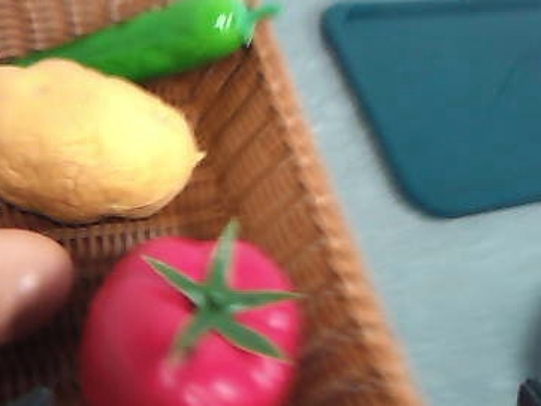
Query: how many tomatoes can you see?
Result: just one
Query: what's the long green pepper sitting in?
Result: a wicker basket
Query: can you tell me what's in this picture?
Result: a woven basket holding a red tomato, a lumpy yellow potato-like thing, a green pepper and a smooth pinkish-tan egg-shaped item, with a dark teal board or tray on the pale surface beside it.
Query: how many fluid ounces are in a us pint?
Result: 16 fluid ounces
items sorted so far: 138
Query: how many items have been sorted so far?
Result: 138 items
Query: Depth reading at the surface at <368, 191>, in cm? Format: JSON
Result: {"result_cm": 37}
Query: I'm trying to tell which is farther from the camera, the green pepper at <121, 48> or the red tomato at <192, 361>. Format: JSON
Result: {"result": "green pepper"}
